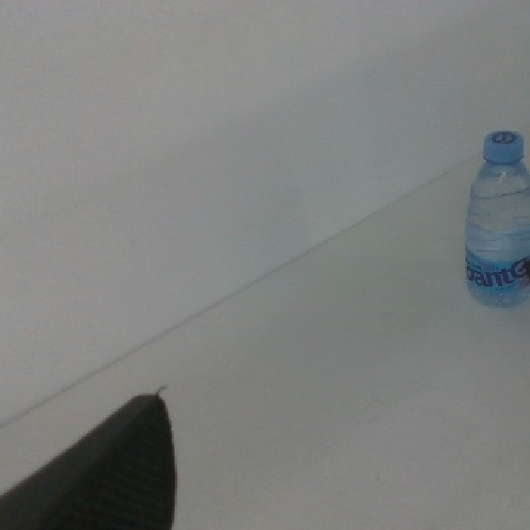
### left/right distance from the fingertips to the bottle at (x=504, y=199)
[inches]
4.7in right.

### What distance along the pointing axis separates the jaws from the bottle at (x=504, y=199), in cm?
Around 42.3cm.

